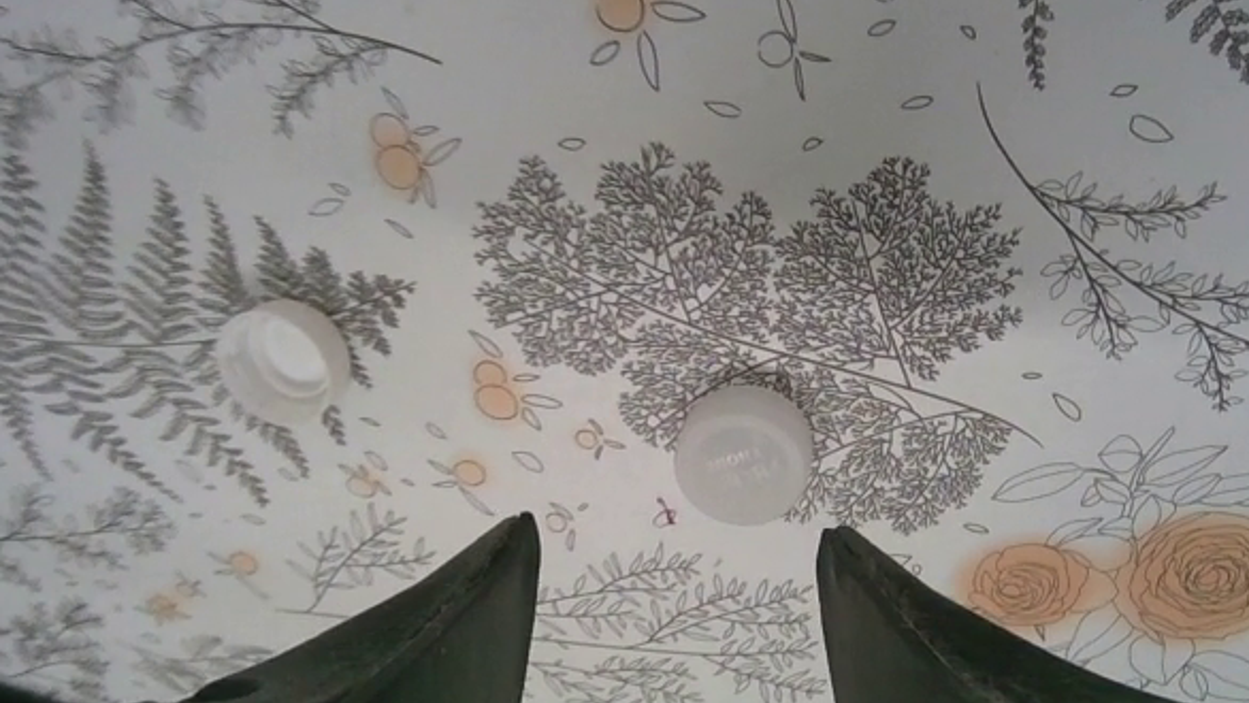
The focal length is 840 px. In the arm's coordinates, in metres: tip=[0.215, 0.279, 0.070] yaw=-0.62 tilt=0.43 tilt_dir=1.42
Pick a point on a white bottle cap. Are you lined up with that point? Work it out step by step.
White bottle cap: pixel (747, 444)
Going straight down, the gripper lands at: (725, 409)
Gap right in the picture ≈ 0.005 m
Gap up in the picture ≈ -0.006 m
Picture right, in the arm's axes = (cos(yaw), sin(yaw)) = (cos(-0.62), sin(-0.62)) = (0.814, -0.581)
Picture up, in the arm's axes = (-sin(yaw), cos(yaw)) = (0.581, 0.814)
Move = gap right · picture right + gap up · picture up = 0.005 · (0.814, -0.581) + (-0.006) · (0.581, 0.814) = (0.001, -0.008) m
Goal = tip + move = (0.215, 0.279) + (0.001, -0.008) = (0.216, 0.271) m
Length of the move = √(0.001² + (-0.008)²) = 0.008 m
Lined up (within 0.02 m)? 0.008 < 0.02, so yes
